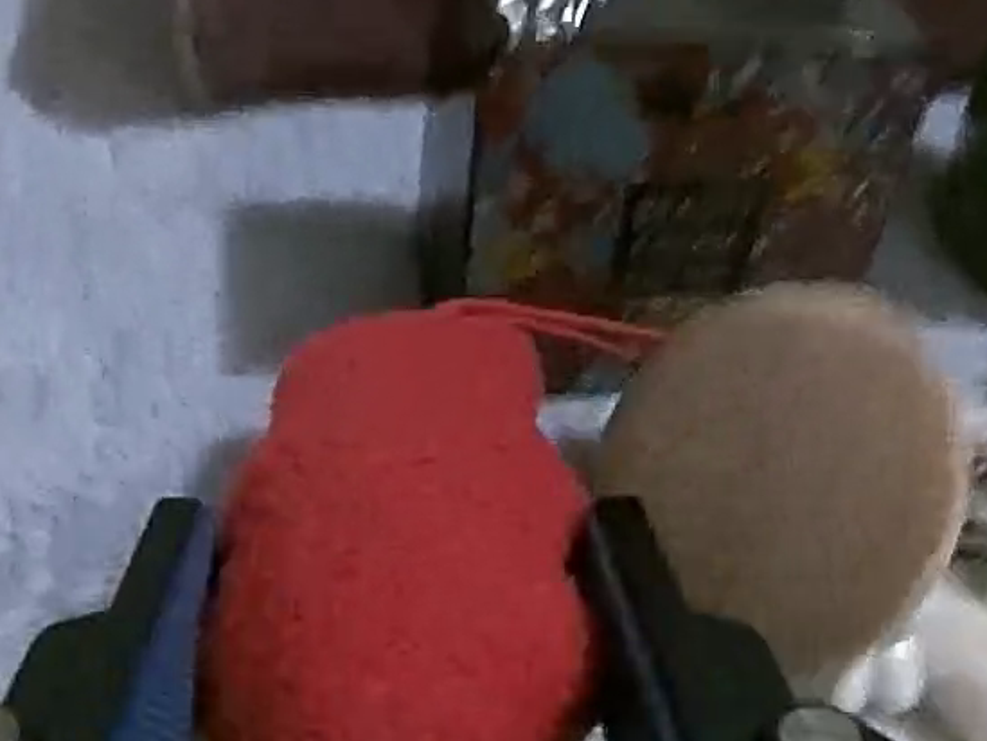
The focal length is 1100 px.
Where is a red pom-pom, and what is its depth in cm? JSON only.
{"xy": [396, 635], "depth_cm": 9.5}
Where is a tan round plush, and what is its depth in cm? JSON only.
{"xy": [786, 441], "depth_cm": 12.9}
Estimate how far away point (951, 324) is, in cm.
19.3
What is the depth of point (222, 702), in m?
0.10
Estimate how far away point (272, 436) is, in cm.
12.0
